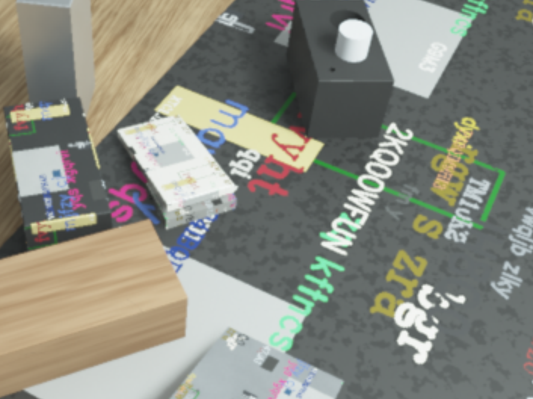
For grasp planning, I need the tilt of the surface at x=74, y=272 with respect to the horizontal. 0°
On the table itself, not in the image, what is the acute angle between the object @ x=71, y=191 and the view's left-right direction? 72°
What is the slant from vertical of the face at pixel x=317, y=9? 90°
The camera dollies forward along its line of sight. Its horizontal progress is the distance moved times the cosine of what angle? 46°
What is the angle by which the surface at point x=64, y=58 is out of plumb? 0°
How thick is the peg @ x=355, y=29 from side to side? 2.3 cm
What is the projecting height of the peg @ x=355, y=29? 1.9 cm
